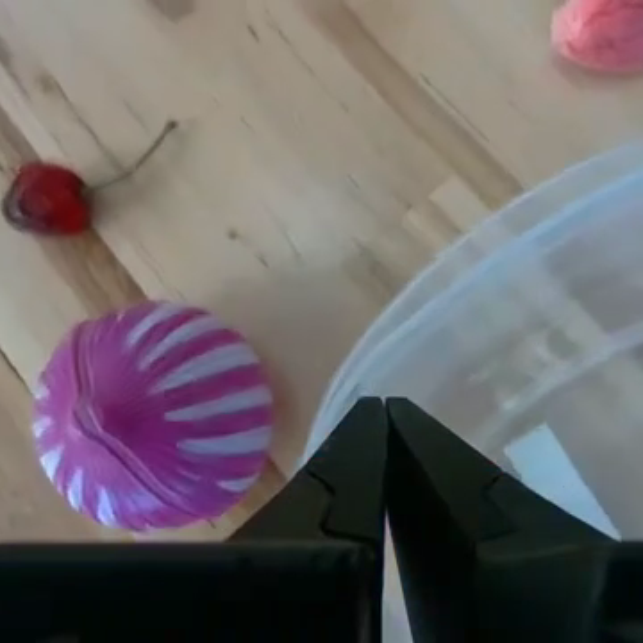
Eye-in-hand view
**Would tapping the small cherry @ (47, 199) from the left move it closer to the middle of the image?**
yes

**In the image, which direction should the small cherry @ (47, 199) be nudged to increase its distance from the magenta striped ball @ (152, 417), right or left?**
left

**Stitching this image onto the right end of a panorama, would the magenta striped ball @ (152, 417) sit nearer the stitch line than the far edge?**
yes

